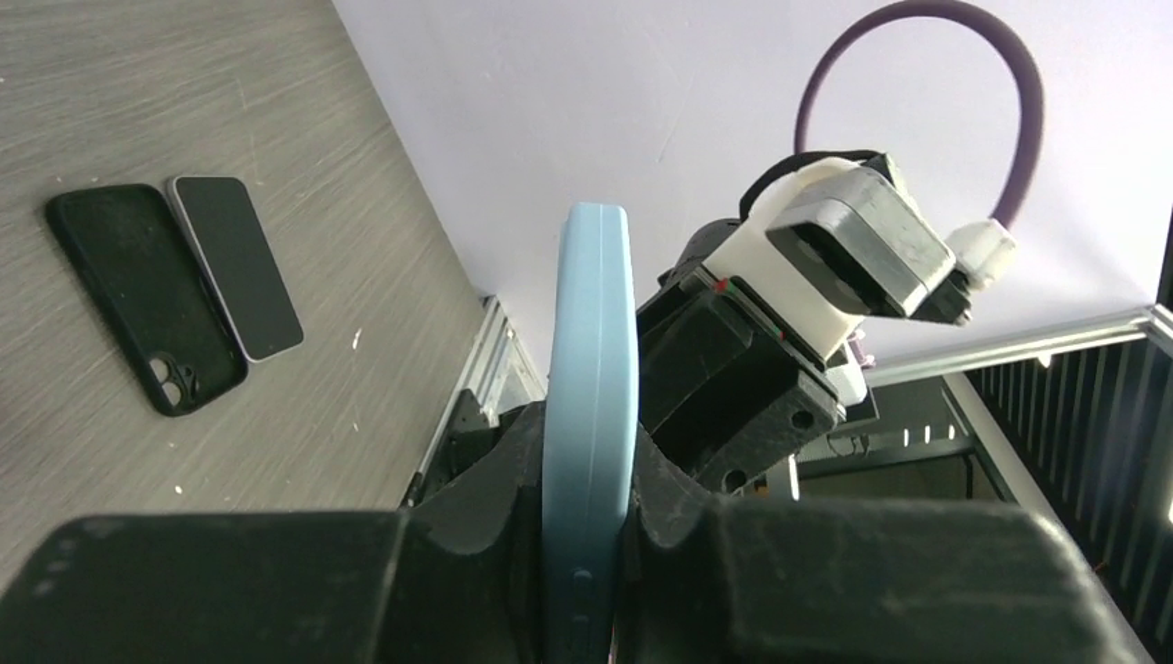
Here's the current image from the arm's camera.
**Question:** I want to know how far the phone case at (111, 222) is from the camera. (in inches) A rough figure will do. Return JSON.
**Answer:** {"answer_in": 15}

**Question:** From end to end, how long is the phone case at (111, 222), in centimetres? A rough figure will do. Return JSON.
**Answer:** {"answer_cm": 15}

